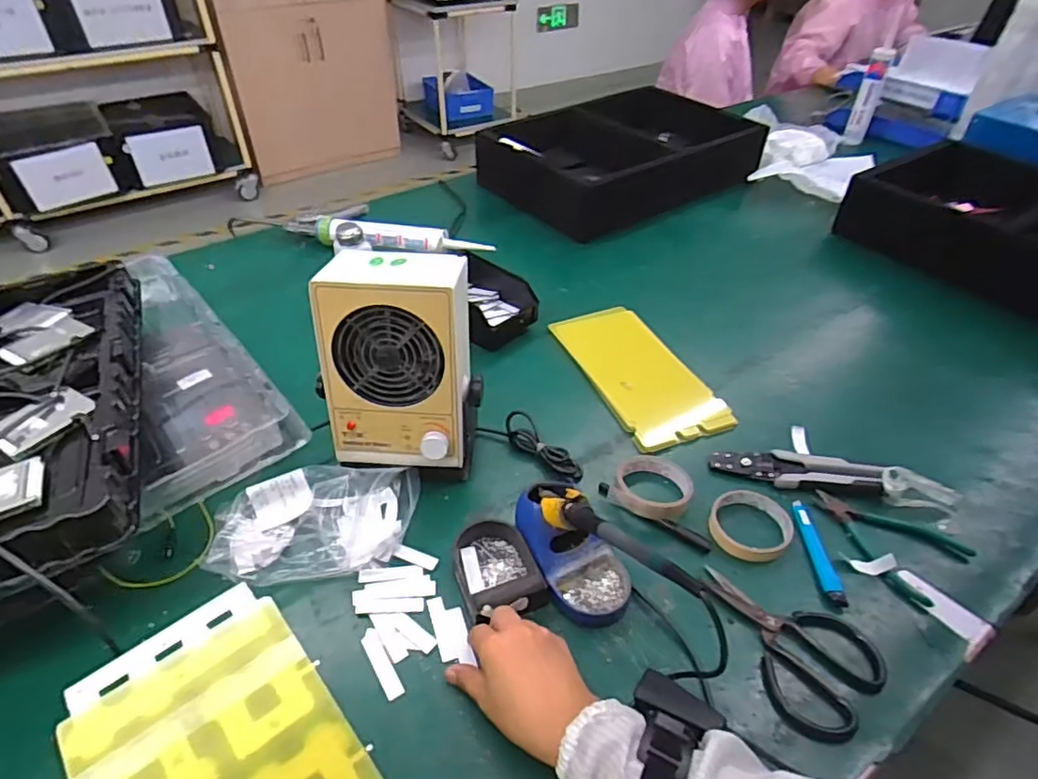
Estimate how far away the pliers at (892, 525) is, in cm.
65.5
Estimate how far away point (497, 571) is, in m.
0.59
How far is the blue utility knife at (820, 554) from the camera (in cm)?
64.0
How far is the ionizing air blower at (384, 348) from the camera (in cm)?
66.5
